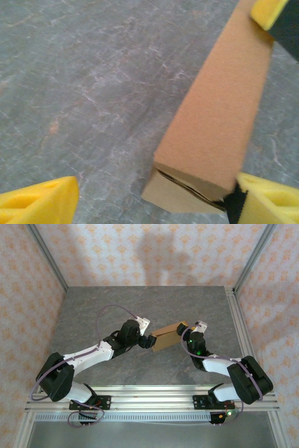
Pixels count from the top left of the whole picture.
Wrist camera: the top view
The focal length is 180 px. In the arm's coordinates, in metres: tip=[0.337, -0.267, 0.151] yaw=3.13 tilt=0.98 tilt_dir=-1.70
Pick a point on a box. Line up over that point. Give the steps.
Box: at (220, 117)
Going straight down, the gripper lands at: (131, 200)
Error right in the picture ≈ 0.036 m
Error up in the picture ≈ 0.029 m
Picture right, in the arm's axes = (cos(yaw), sin(yaw)) = (cos(3.13), sin(3.13)) = (-1.000, 0.012)
Picture up, in the arm's axes = (-sin(yaw), cos(yaw)) = (-0.012, -1.000)
Move = error right * picture right + error up * picture up = 0.036 * (-1.000, 0.012) + 0.029 * (-0.012, -1.000) = (-0.036, -0.029) m
Goal = tip + move = (0.337, -0.267) + (-0.036, -0.029) = (0.301, -0.296) m
Distance to move = sqrt((-0.036)^2 + (-0.029)^2) = 0.046 m
Lined up before the move (within 0.02 m)? 0.046 >= 0.02, so no
